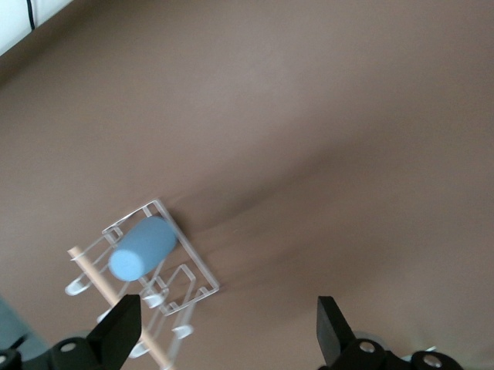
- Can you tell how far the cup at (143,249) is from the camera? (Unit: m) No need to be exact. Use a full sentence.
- The z-distance from the camera to the cup at (143,249) is 0.45 metres.
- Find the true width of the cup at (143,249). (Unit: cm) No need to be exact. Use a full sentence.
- The width across the cup at (143,249) works out to 7 centimetres.
